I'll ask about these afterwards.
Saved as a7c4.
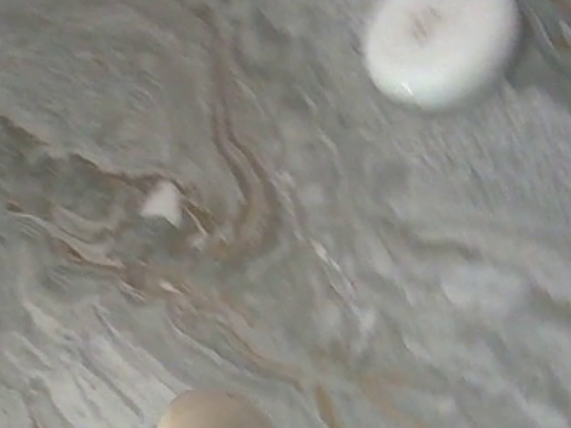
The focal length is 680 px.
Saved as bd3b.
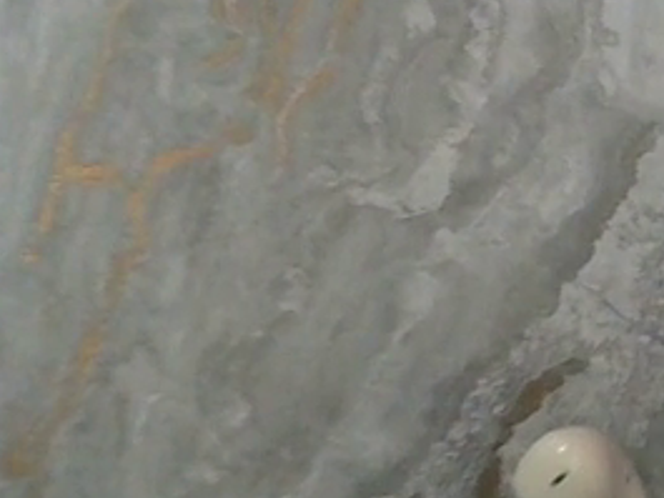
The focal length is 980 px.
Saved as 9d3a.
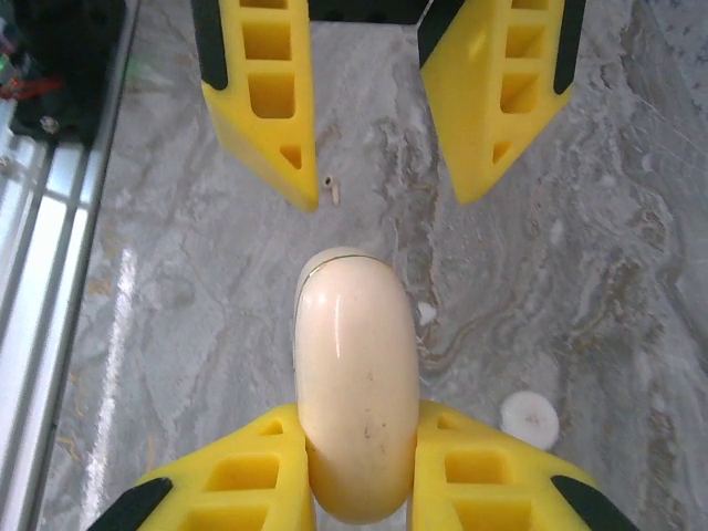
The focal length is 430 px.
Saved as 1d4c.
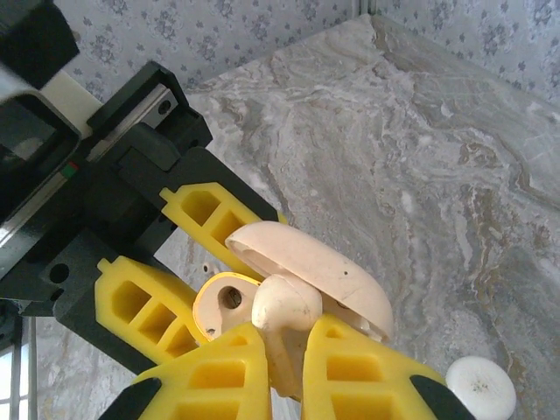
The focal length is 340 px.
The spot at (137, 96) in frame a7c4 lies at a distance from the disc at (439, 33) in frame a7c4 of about 143 millimetres.
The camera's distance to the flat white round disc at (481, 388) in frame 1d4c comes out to 266 millimetres.
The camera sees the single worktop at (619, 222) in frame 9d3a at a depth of 477 millimetres.
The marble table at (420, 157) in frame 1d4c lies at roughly 445 millimetres from the camera.
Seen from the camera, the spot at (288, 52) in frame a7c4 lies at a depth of 282 millimetres.
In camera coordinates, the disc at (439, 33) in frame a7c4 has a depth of 231 millimetres.
